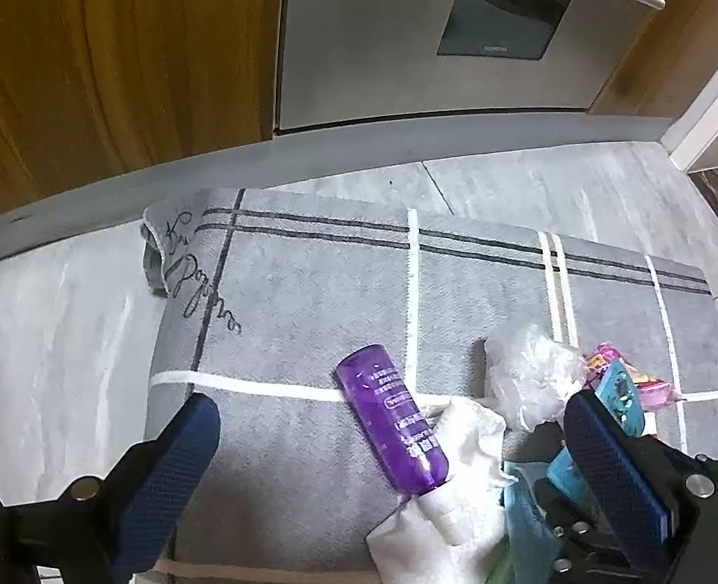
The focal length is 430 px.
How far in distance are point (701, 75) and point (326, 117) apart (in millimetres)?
910

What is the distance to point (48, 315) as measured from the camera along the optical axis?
47.4 cm

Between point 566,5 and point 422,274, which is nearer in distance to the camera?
point 422,274

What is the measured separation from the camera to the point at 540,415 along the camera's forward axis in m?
0.232

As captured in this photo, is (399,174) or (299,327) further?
(399,174)

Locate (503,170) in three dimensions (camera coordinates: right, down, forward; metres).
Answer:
(0.259, -0.220, 0.724)

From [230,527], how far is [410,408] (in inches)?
4.91

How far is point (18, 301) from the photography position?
471 millimetres

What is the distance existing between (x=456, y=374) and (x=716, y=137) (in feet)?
3.494

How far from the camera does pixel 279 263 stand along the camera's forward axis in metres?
0.295

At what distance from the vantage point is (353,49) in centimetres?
44.7

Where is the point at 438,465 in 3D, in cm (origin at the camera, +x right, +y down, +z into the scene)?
(4.3, 9.6, 22.0)

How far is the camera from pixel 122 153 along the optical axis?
17.50 inches

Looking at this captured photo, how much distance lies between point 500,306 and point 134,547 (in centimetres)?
28.9

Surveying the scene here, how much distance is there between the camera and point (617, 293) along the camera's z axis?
0.333 meters

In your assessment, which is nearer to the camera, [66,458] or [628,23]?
[66,458]

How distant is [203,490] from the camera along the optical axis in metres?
0.215
